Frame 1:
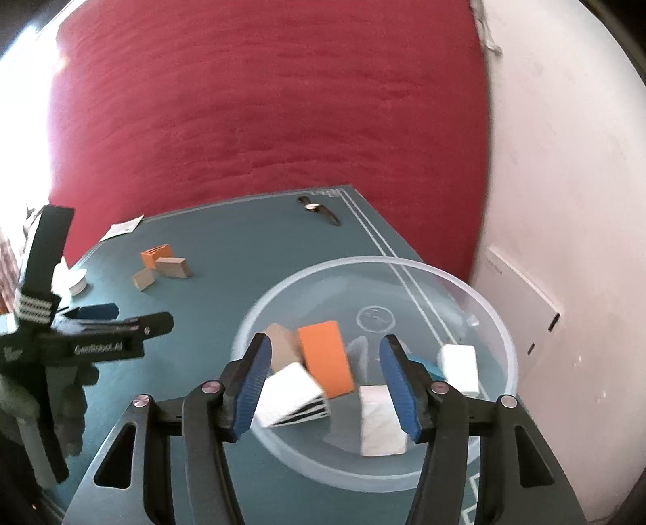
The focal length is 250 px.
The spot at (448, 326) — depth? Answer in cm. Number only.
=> 22.1
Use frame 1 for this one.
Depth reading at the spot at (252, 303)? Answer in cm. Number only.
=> 27.4
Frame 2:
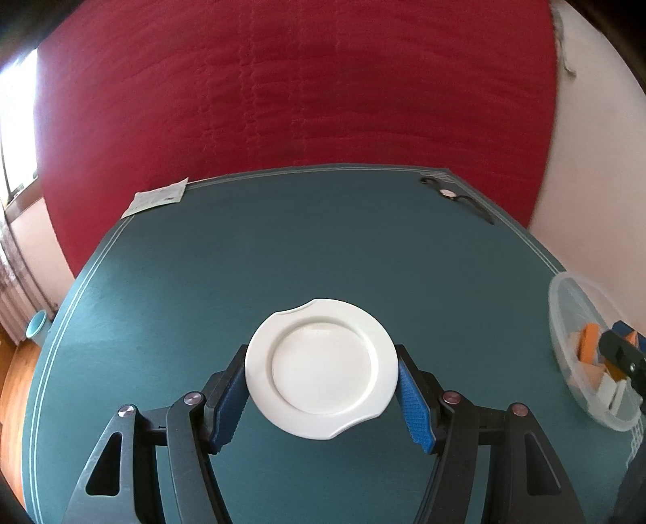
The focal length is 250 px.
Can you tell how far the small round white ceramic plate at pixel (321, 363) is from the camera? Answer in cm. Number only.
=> 10.4
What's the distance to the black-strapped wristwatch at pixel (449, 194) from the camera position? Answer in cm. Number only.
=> 40.1
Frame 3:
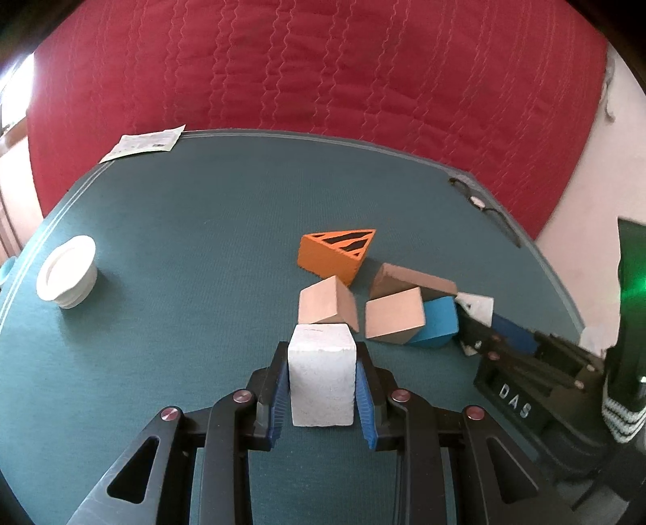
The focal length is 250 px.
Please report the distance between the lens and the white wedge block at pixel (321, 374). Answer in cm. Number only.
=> 10.9
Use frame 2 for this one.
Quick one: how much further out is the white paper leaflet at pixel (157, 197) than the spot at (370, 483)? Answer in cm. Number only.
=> 28.9
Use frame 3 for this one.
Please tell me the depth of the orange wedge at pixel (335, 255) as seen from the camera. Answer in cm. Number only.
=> 16.2
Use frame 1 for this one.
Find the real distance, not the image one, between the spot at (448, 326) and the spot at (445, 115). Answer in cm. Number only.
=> 68.2
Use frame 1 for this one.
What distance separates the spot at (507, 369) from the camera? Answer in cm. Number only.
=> 13.9
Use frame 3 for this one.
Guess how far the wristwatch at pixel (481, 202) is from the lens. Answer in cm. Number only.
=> 35.8
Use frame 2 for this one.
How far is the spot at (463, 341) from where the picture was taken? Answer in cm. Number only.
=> 19.0
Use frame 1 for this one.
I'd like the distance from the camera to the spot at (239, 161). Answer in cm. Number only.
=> 60.6
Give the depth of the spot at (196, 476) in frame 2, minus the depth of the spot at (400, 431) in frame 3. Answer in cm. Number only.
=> -2.8
